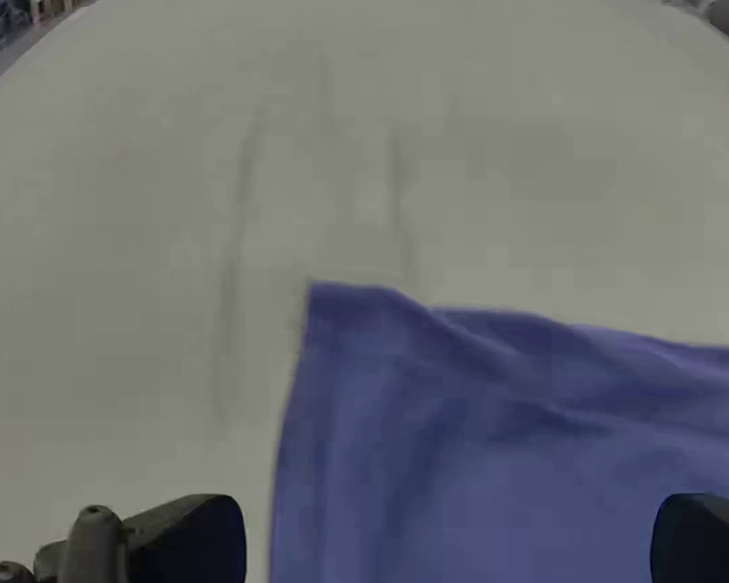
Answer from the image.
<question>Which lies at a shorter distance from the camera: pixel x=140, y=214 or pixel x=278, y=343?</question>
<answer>Pixel x=278, y=343.</answer>
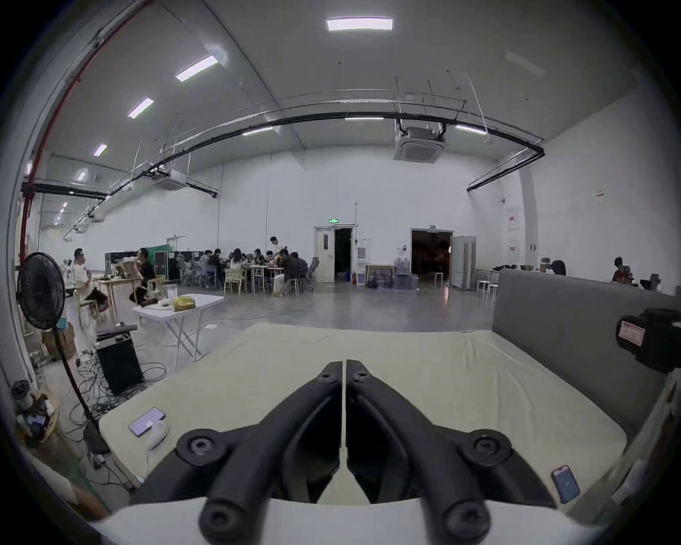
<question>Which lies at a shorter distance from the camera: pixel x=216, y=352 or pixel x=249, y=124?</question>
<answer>Pixel x=216, y=352.</answer>
